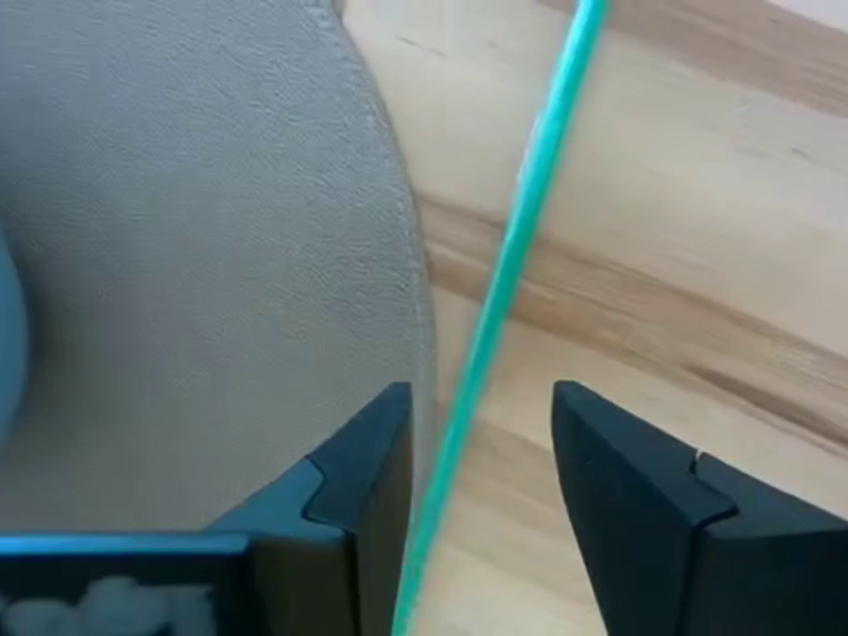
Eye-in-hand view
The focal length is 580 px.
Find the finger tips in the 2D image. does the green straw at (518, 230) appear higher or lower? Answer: In the 2D image, the green straw at (518, 230) appears higher than the finger tips.
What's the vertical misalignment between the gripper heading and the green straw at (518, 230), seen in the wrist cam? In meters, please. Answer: Looks like 0.021 m up.
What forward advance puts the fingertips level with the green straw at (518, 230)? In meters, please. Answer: I'd say 0.063 m.
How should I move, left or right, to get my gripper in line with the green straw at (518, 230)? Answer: Right.
